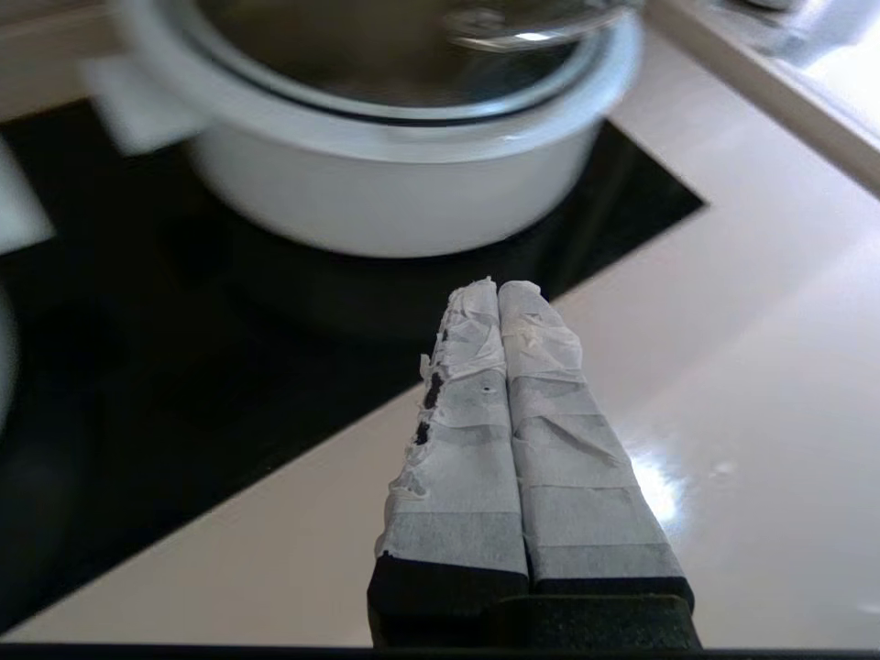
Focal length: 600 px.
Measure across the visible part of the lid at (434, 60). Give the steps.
Physical size ≈ 22.2 cm
Edges: (215, 60), (591, 60)
Apparent size = 591 - 215 = 376 px
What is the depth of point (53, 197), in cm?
40.9
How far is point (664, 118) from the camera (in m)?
0.544
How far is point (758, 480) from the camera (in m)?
0.369
